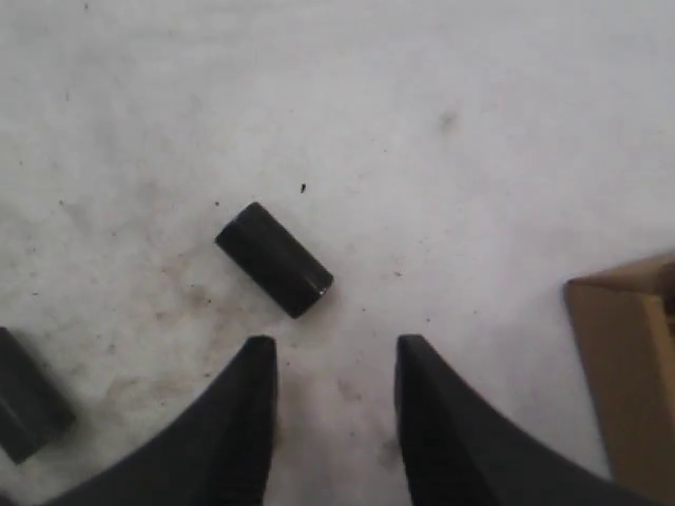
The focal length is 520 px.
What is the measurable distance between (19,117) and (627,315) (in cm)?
19.0

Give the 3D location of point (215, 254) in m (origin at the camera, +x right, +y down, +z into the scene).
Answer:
(-0.039, 0.008, 0.166)

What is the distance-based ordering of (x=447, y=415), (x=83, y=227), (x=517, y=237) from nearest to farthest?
1. (x=447, y=415)
2. (x=83, y=227)
3. (x=517, y=237)

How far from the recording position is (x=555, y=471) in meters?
0.067

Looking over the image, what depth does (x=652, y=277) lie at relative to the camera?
6.11 inches

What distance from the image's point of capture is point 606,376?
0.164 meters

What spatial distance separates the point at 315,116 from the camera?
175 millimetres

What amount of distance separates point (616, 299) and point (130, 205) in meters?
0.149

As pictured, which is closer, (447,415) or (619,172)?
(447,415)

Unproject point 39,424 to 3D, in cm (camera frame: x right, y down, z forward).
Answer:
(-8.0, 5.2, 14.0)

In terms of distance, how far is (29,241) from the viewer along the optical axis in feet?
0.516

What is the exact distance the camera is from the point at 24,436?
0.139 metres

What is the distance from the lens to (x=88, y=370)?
0.514ft

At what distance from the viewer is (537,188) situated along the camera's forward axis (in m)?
0.186

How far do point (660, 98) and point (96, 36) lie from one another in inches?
7.95

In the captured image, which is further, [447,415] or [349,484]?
[349,484]

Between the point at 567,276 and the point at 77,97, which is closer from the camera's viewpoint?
the point at 77,97

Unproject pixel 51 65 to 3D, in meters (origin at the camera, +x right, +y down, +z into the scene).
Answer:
(-0.090, -0.052, 0.163)

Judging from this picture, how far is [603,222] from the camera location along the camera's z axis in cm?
18.9

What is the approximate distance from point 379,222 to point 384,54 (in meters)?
0.059

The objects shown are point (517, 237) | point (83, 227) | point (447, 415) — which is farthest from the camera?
point (517, 237)

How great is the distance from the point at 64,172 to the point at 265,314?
76 mm

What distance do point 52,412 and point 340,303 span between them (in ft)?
0.288
